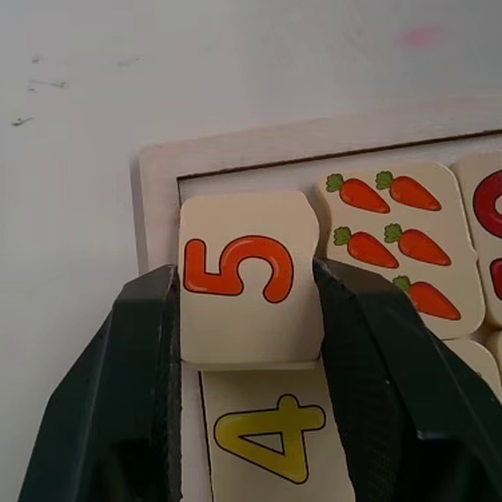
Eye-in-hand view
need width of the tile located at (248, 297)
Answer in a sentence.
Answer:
The real width of the tile located at (248, 297) is roughly 25 millimetres.
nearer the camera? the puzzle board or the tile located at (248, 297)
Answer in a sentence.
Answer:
Weighing the puzzle board against the tile located at (248, 297) for camera distance, the nearer is the tile.
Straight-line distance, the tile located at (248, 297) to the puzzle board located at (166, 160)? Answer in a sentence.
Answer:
A string stretched from the tile located at (248, 297) to the puzzle board located at (166, 160) would measure 39 millimetres.
